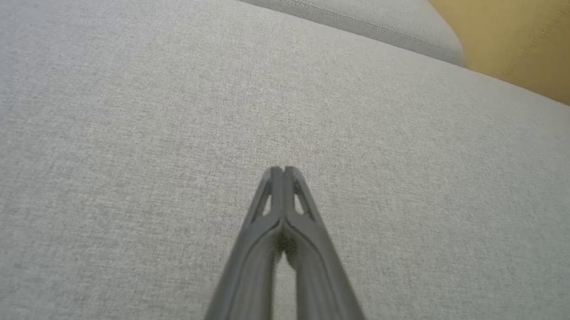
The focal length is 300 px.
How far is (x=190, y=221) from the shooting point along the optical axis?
0.160 m

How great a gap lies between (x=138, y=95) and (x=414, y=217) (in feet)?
0.675

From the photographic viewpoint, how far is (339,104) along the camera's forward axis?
26.2cm

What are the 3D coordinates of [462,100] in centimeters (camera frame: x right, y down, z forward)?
(20.3, -6.8, 34.0)

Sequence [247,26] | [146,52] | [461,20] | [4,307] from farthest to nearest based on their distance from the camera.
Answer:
[461,20] → [247,26] → [146,52] → [4,307]

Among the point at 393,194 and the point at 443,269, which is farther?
the point at 393,194

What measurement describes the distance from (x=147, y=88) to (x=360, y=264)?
0.183 meters

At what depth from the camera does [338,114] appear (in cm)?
25.1

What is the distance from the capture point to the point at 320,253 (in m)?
0.071

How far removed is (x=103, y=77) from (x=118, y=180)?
9.0 centimetres

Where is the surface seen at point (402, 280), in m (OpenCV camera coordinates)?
(0.068, 0.070, 0.176)

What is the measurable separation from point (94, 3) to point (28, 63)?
0.362ft

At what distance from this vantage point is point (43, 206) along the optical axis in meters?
0.143

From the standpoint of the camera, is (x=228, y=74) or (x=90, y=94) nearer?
(x=90, y=94)

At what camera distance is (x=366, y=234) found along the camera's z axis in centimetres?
18.6

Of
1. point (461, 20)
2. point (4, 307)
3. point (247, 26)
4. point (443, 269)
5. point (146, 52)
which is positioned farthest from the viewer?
point (461, 20)

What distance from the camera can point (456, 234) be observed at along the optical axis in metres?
0.206

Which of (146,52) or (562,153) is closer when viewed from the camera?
(146,52)

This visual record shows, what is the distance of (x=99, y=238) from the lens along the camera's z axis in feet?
0.468

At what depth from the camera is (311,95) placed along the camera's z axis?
0.845ft

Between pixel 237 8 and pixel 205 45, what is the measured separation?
124mm

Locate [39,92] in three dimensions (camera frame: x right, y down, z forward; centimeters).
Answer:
(-15.6, -4.3, 18.3)

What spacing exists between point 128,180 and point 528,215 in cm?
29.3
